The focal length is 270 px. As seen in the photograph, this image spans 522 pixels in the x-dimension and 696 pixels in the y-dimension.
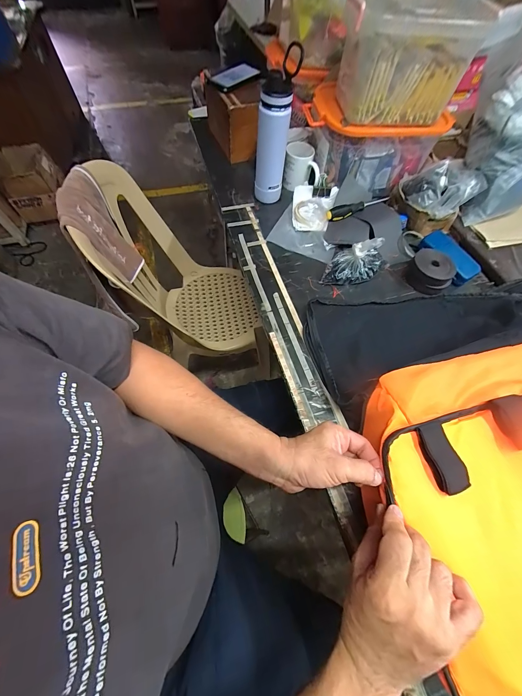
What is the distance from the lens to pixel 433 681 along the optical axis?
1.154 feet

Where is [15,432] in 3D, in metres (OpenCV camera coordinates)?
(-0.159, 0.055, 0.176)

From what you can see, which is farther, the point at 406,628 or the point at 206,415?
the point at 206,415

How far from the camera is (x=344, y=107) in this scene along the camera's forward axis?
25.54 inches

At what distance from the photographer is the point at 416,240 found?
2.419 ft

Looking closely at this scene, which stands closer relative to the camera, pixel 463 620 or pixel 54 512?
pixel 54 512

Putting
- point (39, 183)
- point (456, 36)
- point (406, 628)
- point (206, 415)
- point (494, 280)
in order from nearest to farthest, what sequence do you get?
point (406, 628) < point (206, 415) < point (456, 36) < point (494, 280) < point (39, 183)

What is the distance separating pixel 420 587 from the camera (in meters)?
0.236

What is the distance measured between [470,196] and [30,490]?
1.025 meters

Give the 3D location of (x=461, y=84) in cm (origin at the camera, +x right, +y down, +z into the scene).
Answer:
(62.9, -82.5, 85.0)

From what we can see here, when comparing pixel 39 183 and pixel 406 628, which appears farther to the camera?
pixel 39 183

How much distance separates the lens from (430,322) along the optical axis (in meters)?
0.602

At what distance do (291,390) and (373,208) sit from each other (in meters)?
0.563

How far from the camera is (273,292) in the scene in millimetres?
633

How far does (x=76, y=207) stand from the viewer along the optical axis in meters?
0.570

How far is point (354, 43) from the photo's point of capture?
55.8 cm

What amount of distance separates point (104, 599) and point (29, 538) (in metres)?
0.070

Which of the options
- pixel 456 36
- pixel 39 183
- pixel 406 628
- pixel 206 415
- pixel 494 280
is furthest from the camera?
pixel 39 183

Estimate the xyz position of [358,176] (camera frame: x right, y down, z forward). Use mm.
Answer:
(269, -472, 748)

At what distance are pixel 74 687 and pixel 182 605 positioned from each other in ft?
0.335

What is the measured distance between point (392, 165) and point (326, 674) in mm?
980

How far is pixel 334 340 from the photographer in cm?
55.9

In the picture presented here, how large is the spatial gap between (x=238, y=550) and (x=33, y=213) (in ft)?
7.304
